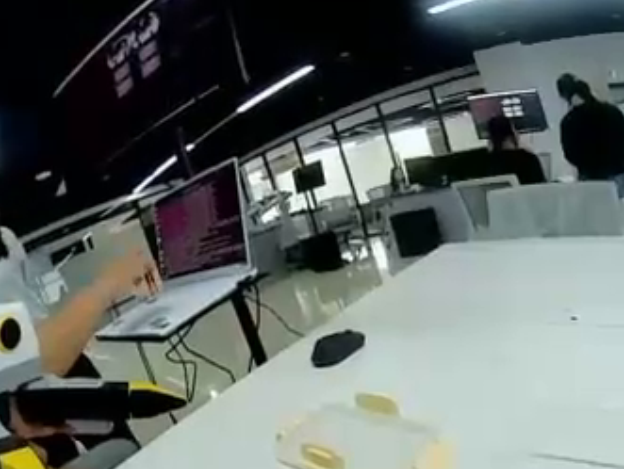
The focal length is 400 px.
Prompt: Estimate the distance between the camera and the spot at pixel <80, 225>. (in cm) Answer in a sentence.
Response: In camera coordinates, the spot at pixel <80, 225> has a depth of 514.9cm.

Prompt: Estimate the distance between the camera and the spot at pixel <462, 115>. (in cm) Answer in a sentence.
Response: In camera coordinates, the spot at pixel <462, 115> has a depth of 503.2cm.

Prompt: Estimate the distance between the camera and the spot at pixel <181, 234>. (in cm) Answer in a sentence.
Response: In camera coordinates, the spot at pixel <181, 234> has a depth of 93.9cm.

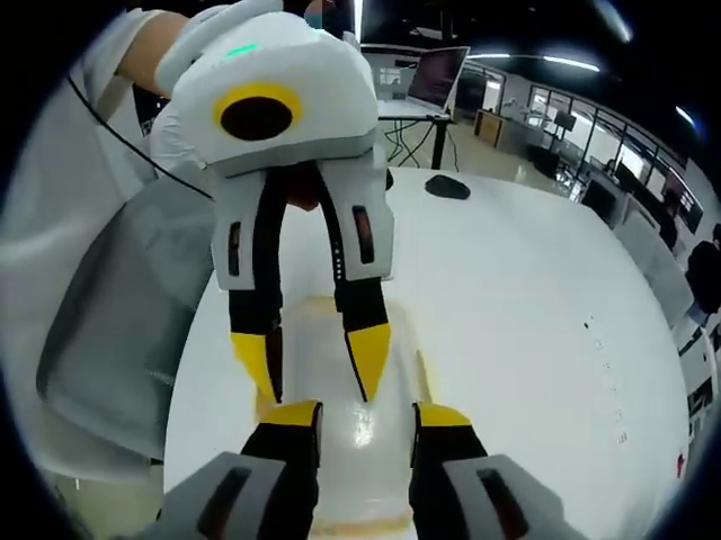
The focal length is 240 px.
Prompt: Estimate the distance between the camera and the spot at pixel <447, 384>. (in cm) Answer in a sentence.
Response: In camera coordinates, the spot at pixel <447, 384> has a depth of 21.8cm.

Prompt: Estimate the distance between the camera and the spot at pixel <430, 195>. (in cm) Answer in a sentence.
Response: In camera coordinates, the spot at pixel <430, 195> has a depth of 46.6cm.

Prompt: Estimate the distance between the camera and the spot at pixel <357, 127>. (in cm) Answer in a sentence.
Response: In camera coordinates, the spot at pixel <357, 127> has a depth of 7.4cm.

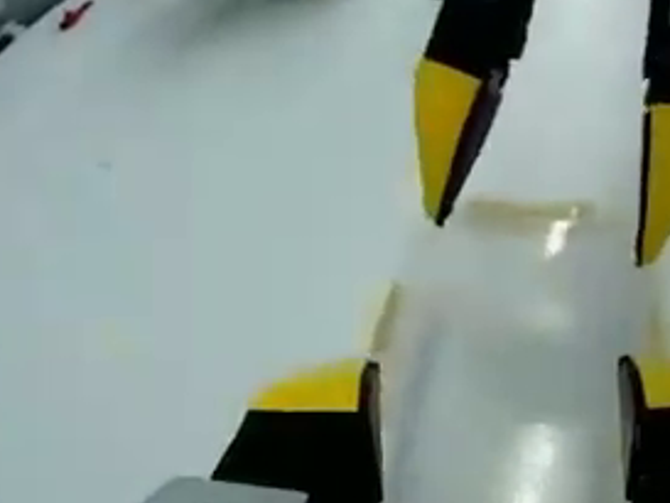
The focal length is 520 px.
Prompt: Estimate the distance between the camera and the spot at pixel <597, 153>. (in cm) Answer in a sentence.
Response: In camera coordinates, the spot at pixel <597, 153> has a depth of 32.1cm.

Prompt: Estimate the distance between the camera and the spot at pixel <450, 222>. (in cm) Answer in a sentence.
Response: In camera coordinates, the spot at pixel <450, 222> has a depth of 32.2cm.

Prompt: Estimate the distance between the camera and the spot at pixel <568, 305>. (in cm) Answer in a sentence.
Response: In camera coordinates, the spot at pixel <568, 305> has a depth of 26.4cm.

